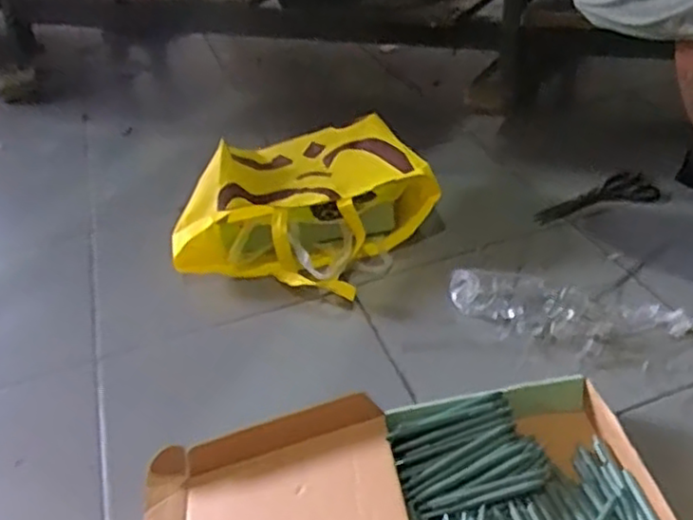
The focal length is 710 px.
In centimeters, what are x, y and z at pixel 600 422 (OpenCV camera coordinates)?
(29.6, 19.0, 81.8)

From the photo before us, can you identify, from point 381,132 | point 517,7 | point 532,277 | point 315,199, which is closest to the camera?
point 532,277

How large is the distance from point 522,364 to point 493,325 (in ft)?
0.250

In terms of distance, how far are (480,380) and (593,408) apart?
171mm

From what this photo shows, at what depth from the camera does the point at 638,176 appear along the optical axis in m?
1.308

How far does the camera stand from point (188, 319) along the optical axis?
1.129 metres

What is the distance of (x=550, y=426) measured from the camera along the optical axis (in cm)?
84.1

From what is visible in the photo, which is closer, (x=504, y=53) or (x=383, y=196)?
(x=383, y=196)

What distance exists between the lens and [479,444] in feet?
2.622

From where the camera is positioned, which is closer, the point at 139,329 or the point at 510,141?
the point at 139,329

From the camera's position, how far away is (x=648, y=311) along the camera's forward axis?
98.7 centimetres

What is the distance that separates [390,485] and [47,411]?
50.4 centimetres

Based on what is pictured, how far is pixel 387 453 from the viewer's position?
800 millimetres

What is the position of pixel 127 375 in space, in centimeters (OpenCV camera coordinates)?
(-31.7, 16.7, 103.3)

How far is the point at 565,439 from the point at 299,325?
437 mm

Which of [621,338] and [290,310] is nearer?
[621,338]

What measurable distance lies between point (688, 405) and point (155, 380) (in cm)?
72.0

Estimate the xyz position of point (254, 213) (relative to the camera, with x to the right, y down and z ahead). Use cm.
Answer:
(-15.2, -7.8, 119.0)

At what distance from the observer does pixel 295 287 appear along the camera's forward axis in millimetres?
1143

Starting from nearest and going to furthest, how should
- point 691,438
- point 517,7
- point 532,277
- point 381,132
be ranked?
point 691,438, point 532,277, point 381,132, point 517,7

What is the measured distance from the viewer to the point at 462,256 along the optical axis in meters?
1.196

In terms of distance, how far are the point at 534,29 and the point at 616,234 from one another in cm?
51.7

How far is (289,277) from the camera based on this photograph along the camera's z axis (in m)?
1.170
